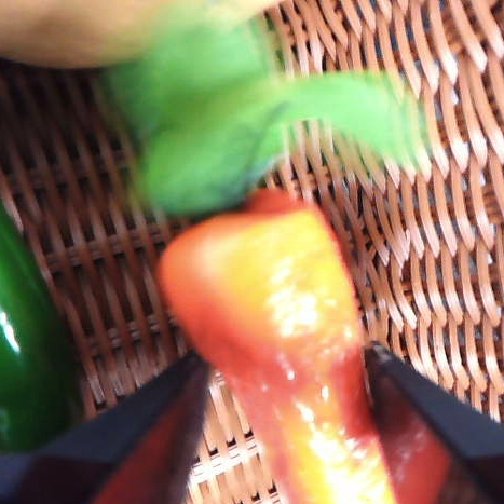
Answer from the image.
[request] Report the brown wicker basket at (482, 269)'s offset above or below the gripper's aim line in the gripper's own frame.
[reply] 0.023 m up
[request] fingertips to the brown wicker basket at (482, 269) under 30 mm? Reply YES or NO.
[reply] NO
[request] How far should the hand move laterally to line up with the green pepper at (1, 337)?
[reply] 0.058 m to the left
